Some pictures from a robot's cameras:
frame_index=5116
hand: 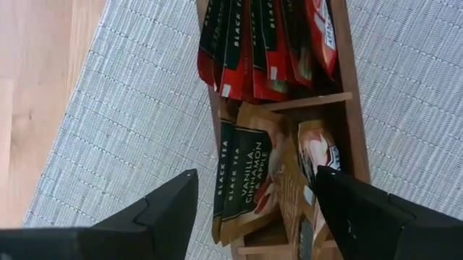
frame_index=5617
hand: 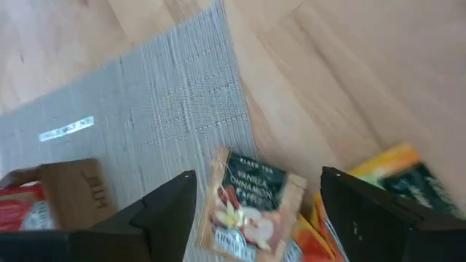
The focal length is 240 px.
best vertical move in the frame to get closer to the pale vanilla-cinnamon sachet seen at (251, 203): down
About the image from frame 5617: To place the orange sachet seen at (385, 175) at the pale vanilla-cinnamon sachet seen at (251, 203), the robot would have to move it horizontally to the left in the image.
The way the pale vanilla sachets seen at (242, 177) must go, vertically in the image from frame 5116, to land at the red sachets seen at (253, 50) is up.
